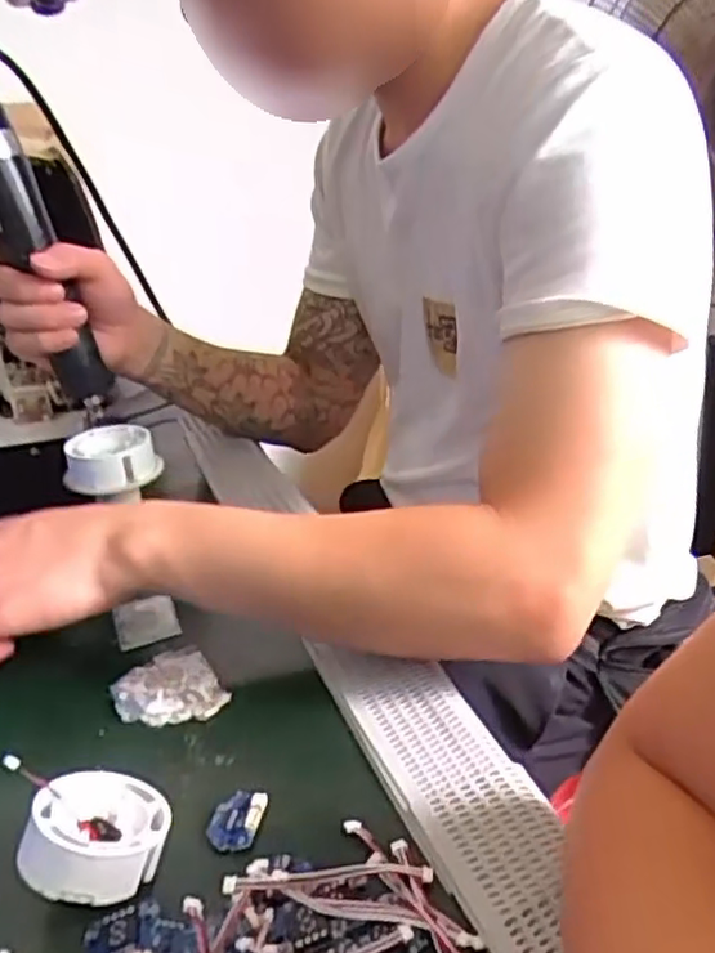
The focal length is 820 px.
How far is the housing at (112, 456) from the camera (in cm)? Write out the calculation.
Edge pixels: (65, 459), (162, 459)
Actual span ≈ 6.6 cm
Apparent span = 162 − 65 = 97 px
Distance = focal length × actual span / apparent span = 820 × 6.6 / 97 = 55.8 cm
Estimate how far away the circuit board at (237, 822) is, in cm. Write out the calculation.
Edge pixels: (266, 792), (214, 849)
Actual span ≈ 3.5 cm
Apparent span = √((266 − 214)² + (849 − 792)²) = 77 px
Distance = focal length × actual span / apparent span = 820 × 3.5 / 77 = 37.3 cm
